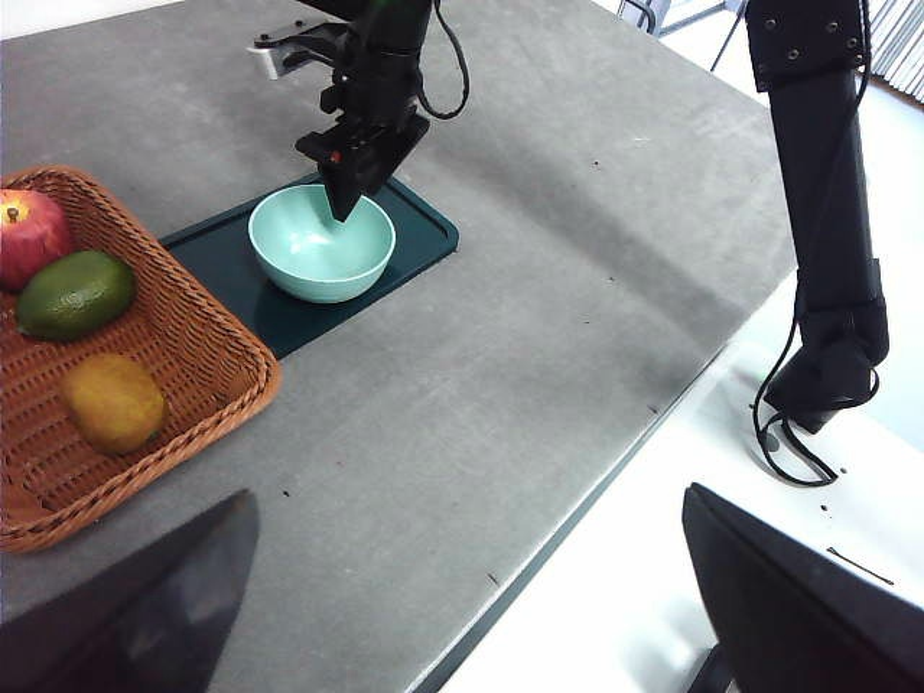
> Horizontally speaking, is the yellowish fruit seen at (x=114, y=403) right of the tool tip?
no
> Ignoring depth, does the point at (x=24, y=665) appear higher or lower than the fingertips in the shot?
lower
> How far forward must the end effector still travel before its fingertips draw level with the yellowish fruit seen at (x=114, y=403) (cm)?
28.3
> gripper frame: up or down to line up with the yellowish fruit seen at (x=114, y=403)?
down
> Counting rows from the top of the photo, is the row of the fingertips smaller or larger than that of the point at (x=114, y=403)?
larger
